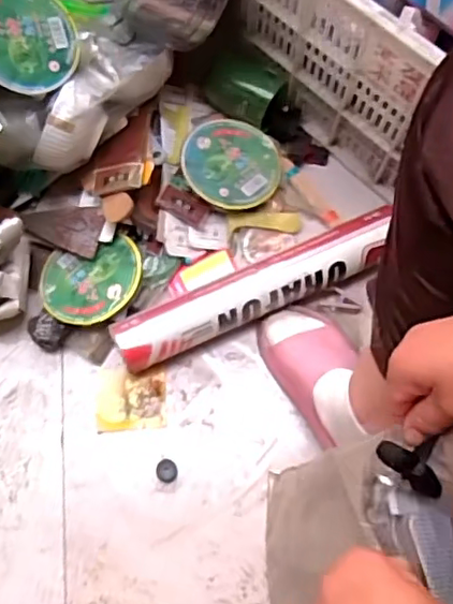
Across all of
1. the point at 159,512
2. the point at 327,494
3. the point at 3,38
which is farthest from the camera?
the point at 159,512

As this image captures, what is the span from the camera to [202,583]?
0.740m

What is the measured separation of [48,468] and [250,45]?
24.98 inches

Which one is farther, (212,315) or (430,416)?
(212,315)

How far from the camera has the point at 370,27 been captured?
691 mm

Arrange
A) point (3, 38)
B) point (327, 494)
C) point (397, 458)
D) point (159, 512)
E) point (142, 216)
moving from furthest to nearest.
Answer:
1. point (142, 216)
2. point (159, 512)
3. point (3, 38)
4. point (327, 494)
5. point (397, 458)

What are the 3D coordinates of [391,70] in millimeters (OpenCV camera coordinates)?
(187, -267, 727)

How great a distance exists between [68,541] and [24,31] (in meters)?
0.600

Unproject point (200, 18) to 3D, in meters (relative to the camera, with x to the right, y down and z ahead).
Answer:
(-0.034, -0.355, 0.765)

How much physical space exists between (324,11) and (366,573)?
0.604m

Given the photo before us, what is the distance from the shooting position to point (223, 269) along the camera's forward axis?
0.844 m

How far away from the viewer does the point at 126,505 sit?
76.6 centimetres

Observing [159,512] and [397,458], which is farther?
[159,512]

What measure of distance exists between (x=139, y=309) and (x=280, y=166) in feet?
0.920

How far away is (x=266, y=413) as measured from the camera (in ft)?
2.636

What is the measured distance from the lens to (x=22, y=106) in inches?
28.47

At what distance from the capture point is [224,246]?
868 mm

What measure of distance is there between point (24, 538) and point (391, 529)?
45.8cm

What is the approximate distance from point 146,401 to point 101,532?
15.8cm

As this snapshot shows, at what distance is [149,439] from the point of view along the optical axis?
784mm

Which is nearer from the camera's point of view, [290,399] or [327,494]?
[327,494]

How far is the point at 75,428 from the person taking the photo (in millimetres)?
786

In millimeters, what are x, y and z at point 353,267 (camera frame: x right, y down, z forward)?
(157, -46, 818)
